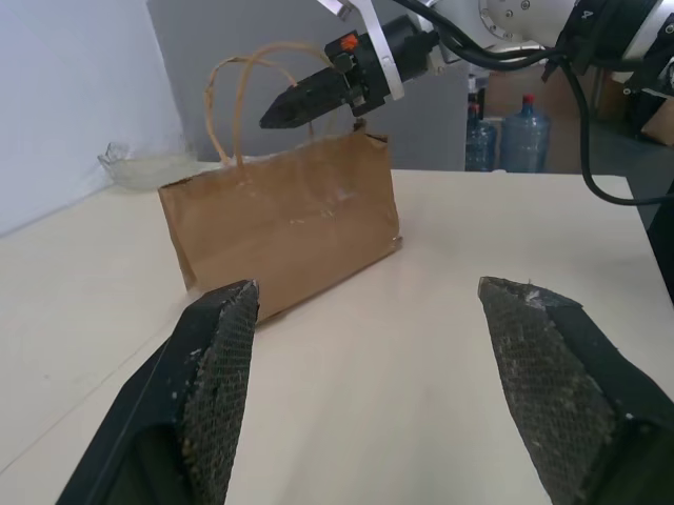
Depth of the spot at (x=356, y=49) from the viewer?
29.5 cm
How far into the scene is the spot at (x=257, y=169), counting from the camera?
33.7 cm
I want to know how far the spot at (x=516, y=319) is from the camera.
8.3 cm
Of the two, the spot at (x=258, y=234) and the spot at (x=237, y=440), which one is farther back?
The spot at (x=258, y=234)
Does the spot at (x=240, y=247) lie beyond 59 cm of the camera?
Nope
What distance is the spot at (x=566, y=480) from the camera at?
6.7 cm
